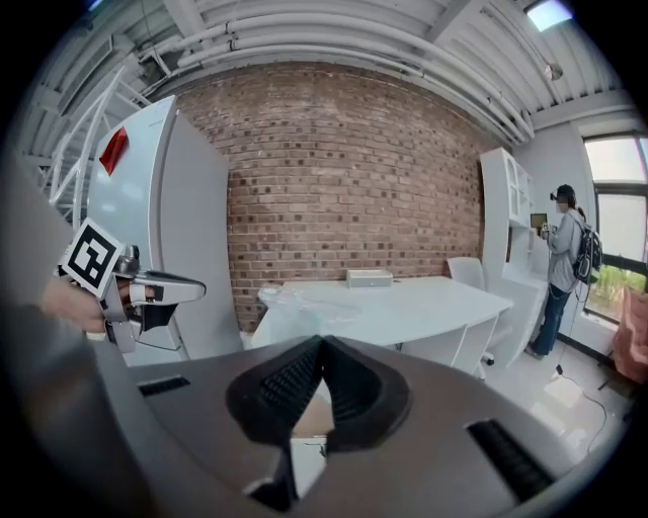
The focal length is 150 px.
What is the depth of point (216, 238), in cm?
68.5
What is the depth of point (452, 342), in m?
0.583
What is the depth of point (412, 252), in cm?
104.6
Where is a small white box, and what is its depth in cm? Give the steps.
Location: (370, 277)
Opposite edges: (346, 278), (392, 278)
Size in the image = 392 - 346 = 46 px
Real size ≈ 26.2 cm
Distance from the camera = focal length · real size / size in the image = 150 · 26.2 / 46 = 85.4 cm
